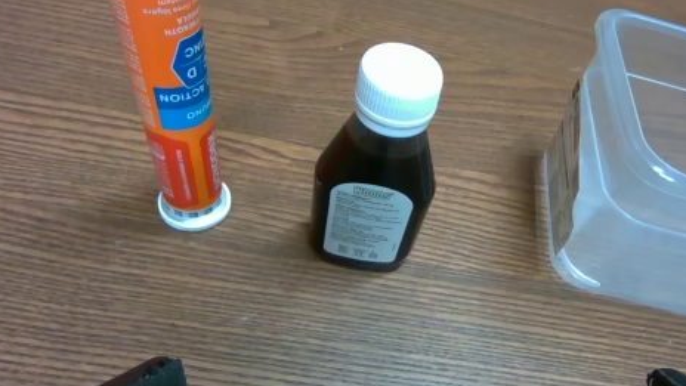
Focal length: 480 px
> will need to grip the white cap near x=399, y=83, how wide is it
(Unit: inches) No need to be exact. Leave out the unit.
1
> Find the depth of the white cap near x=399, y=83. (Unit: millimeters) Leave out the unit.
160
